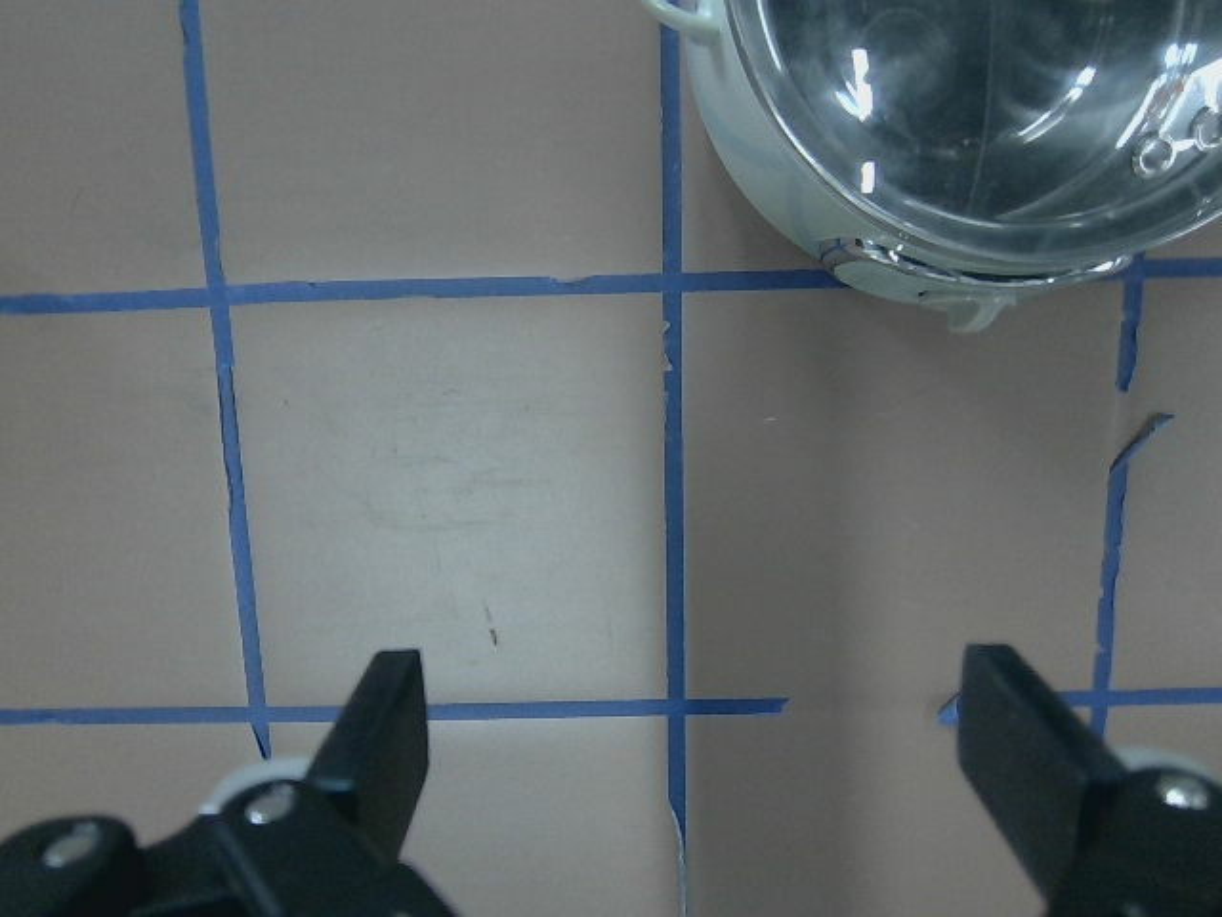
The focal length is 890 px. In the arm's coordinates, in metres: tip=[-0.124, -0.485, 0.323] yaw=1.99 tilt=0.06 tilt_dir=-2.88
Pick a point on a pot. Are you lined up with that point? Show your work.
Pot: at (974, 157)
Where the gripper would land: (656, 438)
Offset right in the picture ≈ 0.145 m
Offset up in the picture ≈ 0.134 m
Picture right, in the arm's axes = (cos(yaw), sin(yaw)) = (cos(1.99), sin(1.99)) = (-0.407, 0.913)
Picture up, in the arm's axes = (-sin(yaw), cos(yaw)) = (-0.913, -0.407)
Move = offset right · picture right + offset up · picture up = 0.145 · (-0.407, 0.913) + 0.134 · (-0.913, -0.407) = (-0.181, 0.078) m
Target = tip + move = (-0.124, -0.485) + (-0.181, 0.078) = (-0.305, -0.407) m
Distance to move = √((-0.181)² + 0.078²) = 0.197 m
Lined up (within 0.02 m)? 0.197 ≥ 0.02, so no
